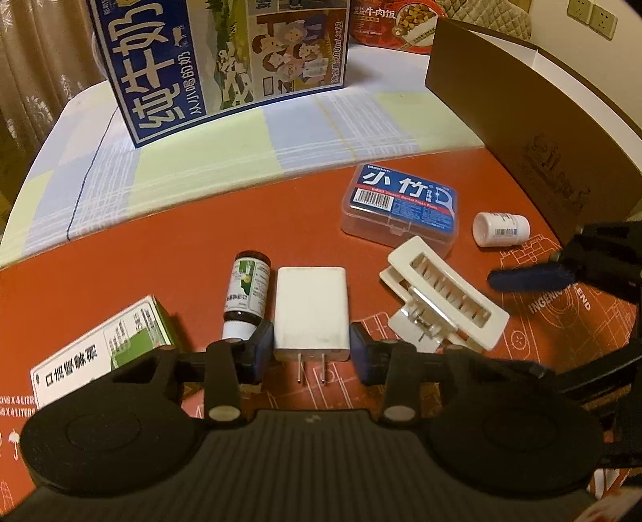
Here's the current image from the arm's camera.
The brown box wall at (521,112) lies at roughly 8.9 inches from the camera.
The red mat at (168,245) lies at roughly 8.4 inches from the camera.
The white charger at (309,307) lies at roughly 6.0 inches from the camera.
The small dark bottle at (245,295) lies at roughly 6.5 inches from the camera.
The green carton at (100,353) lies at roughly 5.2 inches from the camera.
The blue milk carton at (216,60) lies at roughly 9.9 inches from the camera.
